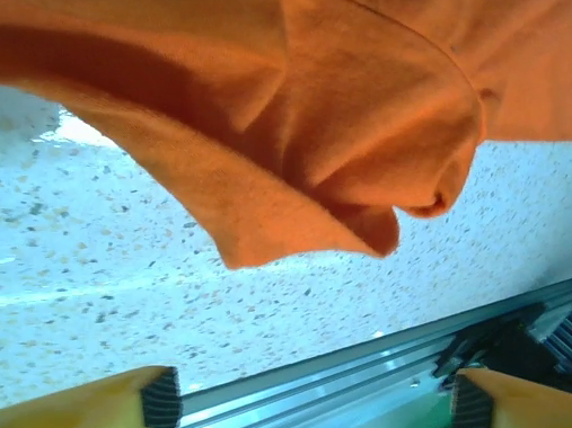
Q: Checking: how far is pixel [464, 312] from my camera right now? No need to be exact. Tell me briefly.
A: The distance from the camera to pixel [464, 312] is 40 centimeters.
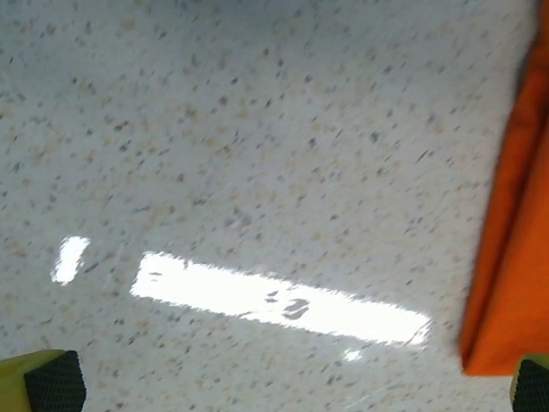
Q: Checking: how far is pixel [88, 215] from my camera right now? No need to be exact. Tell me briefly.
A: The distance from the camera to pixel [88, 215] is 19 centimeters.
